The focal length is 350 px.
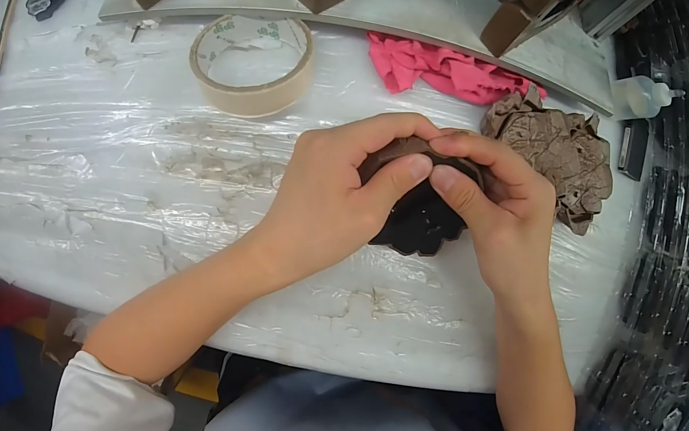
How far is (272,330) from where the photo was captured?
0.285 metres

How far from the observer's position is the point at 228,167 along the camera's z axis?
26.6 cm

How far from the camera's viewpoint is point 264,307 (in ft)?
0.927

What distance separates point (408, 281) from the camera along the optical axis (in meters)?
0.283

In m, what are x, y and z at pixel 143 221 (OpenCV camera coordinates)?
(-0.169, 0.002, 0.264)

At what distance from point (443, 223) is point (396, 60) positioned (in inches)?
4.90

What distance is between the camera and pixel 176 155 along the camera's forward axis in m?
0.255

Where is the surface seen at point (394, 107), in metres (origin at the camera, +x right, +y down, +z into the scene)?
(0.040, -0.084, 0.263)

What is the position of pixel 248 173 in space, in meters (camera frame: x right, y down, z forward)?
(-0.073, -0.033, 0.264)

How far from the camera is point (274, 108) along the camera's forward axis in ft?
0.765

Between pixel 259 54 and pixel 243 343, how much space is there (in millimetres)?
243

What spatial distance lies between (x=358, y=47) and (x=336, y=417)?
340 mm

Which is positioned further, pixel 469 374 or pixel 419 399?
pixel 419 399

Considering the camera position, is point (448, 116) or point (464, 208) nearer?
point (464, 208)

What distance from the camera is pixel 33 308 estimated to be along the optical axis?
56.1cm

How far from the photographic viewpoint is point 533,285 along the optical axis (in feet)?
0.640

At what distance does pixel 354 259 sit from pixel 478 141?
0.447 feet

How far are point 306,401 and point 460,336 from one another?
17.3 cm

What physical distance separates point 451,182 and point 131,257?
0.264 meters

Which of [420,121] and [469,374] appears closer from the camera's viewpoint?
[420,121]

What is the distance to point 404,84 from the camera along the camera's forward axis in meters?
0.249

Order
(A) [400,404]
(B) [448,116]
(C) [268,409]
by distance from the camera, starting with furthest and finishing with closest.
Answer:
1. (A) [400,404]
2. (C) [268,409]
3. (B) [448,116]

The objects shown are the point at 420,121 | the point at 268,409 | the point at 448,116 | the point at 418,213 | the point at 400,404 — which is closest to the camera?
the point at 420,121
